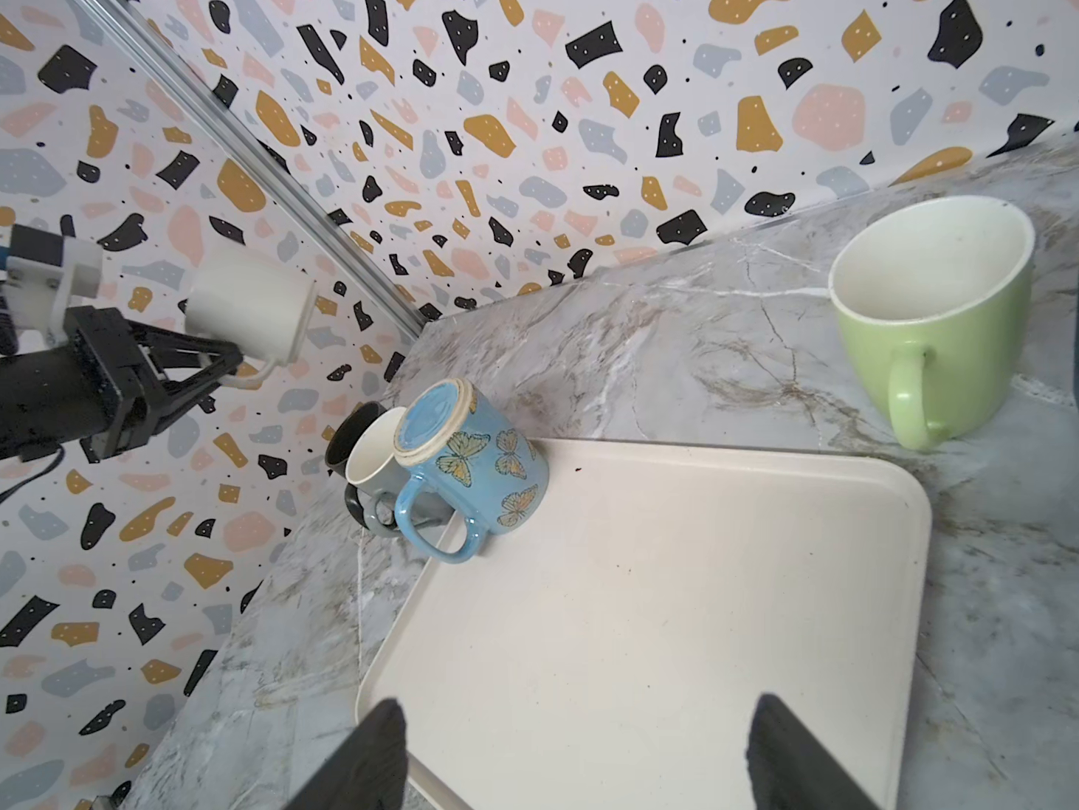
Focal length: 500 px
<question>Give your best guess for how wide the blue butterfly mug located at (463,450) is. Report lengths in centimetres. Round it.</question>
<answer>I'd estimate 13 cm.</answer>
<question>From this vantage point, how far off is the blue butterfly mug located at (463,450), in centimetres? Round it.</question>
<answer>The blue butterfly mug located at (463,450) sits about 38 cm away.</answer>
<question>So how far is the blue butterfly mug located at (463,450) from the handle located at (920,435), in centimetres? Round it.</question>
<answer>They're about 29 cm apart.</answer>
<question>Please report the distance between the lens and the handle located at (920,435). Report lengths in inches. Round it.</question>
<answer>About 9 in from the camera.</answer>
